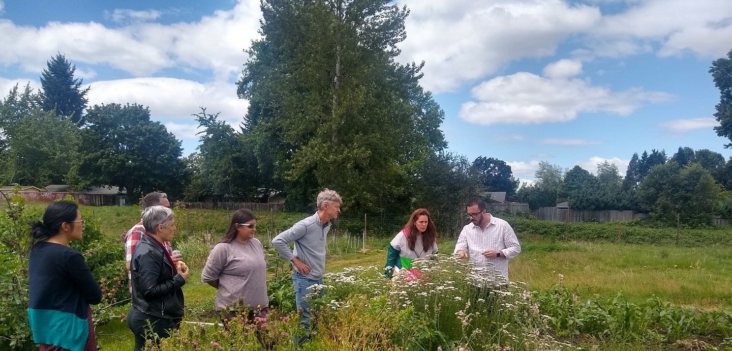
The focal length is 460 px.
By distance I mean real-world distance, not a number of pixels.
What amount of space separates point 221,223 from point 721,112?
35970 mm

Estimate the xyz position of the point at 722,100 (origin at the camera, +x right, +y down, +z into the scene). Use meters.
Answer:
(26.38, -5.52, 34.12)

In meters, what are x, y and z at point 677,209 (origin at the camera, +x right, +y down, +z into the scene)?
(18.44, 2.00, 27.23)

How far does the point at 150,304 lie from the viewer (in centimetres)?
302

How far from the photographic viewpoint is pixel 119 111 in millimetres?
37219

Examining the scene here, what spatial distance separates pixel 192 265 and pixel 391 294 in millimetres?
8812

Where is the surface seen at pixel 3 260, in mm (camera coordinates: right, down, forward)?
(-3063, 716, 3896)

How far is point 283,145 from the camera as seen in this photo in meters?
26.2

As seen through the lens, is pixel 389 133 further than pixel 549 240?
Yes

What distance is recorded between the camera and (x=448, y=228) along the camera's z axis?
19.0 metres

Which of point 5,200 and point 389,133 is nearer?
point 5,200

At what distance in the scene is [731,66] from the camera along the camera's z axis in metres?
32.6

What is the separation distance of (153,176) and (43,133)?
63.3 feet

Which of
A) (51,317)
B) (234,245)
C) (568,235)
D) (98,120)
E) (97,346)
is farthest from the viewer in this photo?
(98,120)

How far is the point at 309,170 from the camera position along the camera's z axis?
81.7ft

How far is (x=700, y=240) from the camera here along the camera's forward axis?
19.1 m

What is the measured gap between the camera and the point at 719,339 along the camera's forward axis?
4.00 meters

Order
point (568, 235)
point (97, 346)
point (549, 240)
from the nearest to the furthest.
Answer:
1. point (97, 346)
2. point (549, 240)
3. point (568, 235)

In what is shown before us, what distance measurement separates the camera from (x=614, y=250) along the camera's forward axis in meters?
14.4

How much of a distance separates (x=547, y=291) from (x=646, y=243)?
17.0 meters

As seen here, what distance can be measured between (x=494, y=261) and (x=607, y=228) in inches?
791

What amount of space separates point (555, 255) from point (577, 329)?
918 cm

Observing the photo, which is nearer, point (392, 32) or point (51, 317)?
point (51, 317)
